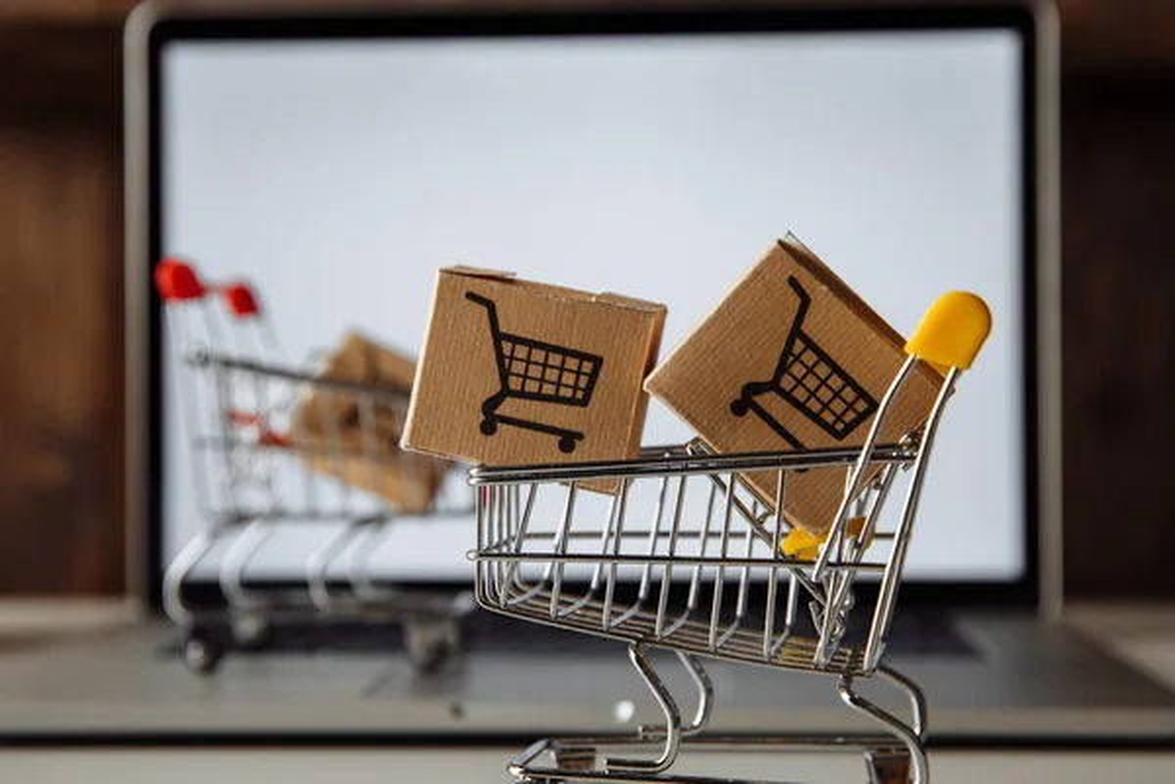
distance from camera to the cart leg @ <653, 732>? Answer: 478 mm.
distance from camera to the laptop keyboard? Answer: 713 mm.
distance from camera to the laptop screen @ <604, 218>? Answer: 764 mm.
